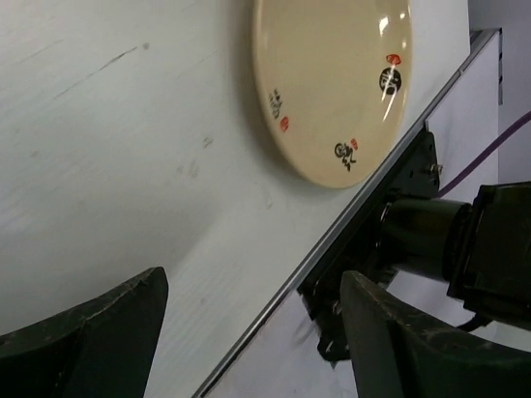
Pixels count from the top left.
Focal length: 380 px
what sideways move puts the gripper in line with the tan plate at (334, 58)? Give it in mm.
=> right by 47 mm
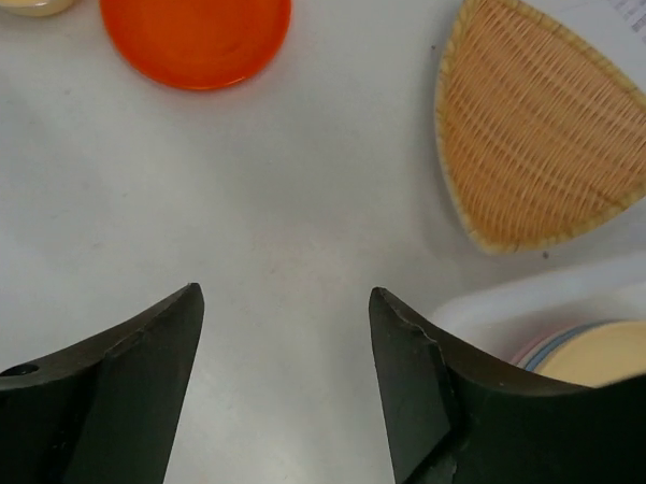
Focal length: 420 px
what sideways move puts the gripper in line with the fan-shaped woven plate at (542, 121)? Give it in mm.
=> right by 214 mm
